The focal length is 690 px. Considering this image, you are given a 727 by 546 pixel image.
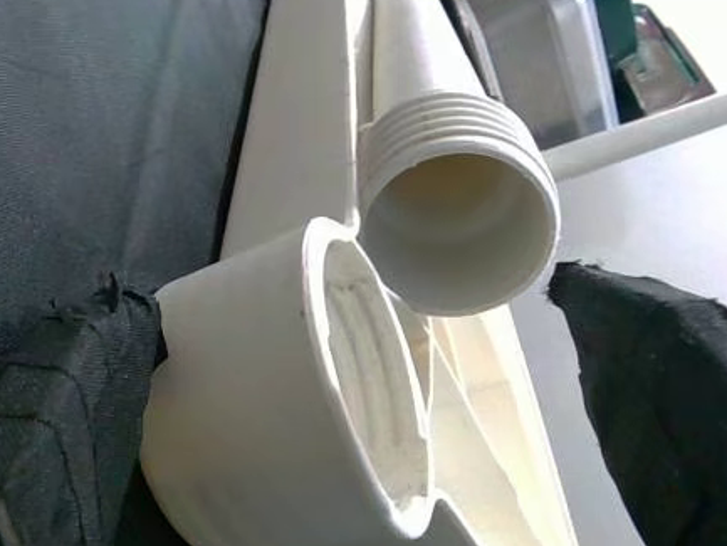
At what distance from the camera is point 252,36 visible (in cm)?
30.0

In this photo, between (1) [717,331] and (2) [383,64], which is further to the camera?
(2) [383,64]

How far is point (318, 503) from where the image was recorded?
0.391 ft

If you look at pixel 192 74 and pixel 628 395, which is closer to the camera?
pixel 628 395

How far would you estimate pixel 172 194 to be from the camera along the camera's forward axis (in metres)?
0.18

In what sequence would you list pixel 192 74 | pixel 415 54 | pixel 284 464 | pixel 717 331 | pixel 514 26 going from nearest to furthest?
pixel 717 331 → pixel 284 464 → pixel 192 74 → pixel 415 54 → pixel 514 26

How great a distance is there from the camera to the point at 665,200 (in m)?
0.92

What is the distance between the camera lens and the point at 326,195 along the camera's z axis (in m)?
0.19

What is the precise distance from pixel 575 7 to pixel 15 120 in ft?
2.74

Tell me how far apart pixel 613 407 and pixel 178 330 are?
7.5cm

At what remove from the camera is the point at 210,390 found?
0.12 meters

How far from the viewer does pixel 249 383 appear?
0.12 m

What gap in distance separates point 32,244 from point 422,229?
0.488 ft

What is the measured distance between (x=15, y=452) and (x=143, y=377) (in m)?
0.03

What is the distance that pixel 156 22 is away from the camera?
206mm

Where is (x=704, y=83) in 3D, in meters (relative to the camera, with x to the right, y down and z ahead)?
(0.456, -0.256, 0.944)

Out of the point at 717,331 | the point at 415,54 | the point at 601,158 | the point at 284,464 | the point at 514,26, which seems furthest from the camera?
the point at 514,26

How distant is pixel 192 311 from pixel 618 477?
7.7cm

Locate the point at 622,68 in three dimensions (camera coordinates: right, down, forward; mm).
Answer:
(342, -273, 925)

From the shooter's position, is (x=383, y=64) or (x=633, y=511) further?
(x=383, y=64)

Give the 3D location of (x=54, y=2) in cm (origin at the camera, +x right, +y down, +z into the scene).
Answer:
(-7.2, -6.3, 15.2)

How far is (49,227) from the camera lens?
12.8 cm

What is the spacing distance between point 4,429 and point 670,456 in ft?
0.23
